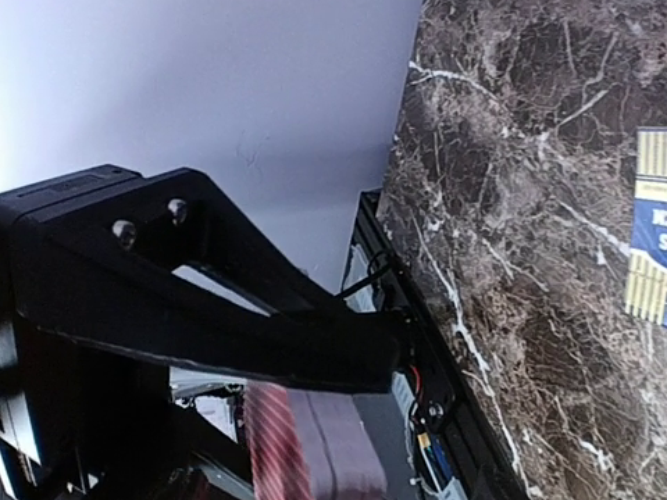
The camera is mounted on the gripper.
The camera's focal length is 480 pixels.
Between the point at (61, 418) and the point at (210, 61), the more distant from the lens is the point at (210, 61).
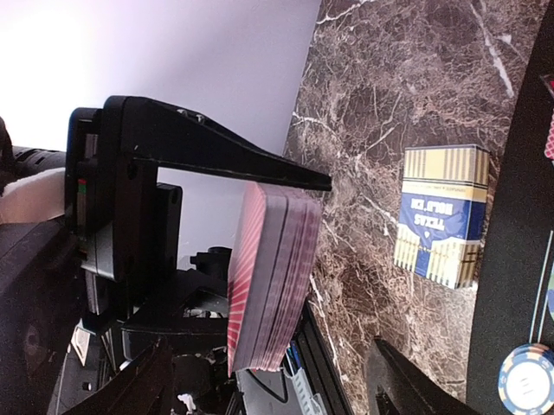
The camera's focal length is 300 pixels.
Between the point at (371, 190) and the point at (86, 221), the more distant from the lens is the point at (371, 190).
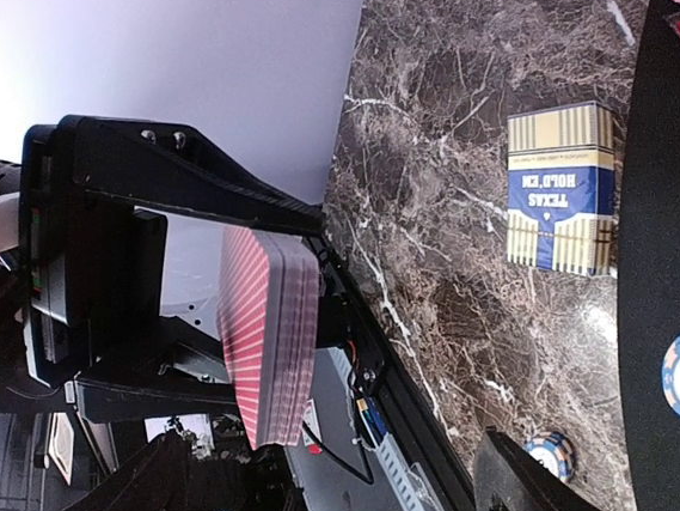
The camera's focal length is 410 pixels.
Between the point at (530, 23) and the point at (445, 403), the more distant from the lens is the point at (445, 403).
